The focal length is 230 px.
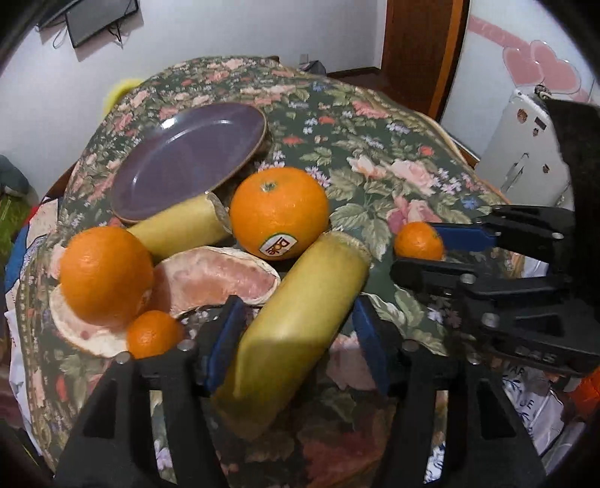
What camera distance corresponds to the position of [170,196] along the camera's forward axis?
19.2 cm

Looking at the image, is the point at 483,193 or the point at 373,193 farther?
the point at 483,193

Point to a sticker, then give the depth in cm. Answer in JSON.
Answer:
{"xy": [279, 245], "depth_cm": 12.5}

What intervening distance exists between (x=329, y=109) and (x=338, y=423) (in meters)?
0.336

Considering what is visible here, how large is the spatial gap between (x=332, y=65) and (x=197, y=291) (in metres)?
2.113

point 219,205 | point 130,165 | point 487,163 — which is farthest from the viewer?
point 487,163

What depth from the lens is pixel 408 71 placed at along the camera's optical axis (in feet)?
4.720

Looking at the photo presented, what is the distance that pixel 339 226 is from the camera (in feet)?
0.524

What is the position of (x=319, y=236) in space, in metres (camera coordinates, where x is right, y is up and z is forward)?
(0.011, 0.004, 0.132)

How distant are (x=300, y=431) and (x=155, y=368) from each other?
0.076 m

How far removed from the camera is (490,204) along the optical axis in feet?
0.622

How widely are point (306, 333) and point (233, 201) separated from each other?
85 millimetres

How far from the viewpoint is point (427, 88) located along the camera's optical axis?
4.540 feet

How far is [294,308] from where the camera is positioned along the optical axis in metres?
0.100

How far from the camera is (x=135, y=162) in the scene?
0.222 metres

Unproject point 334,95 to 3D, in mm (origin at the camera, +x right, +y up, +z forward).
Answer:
(52, 223, 299)

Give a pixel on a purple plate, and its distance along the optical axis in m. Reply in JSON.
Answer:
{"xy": [188, 158], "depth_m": 0.221}

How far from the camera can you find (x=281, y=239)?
12.3cm

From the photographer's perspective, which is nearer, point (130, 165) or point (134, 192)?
point (134, 192)
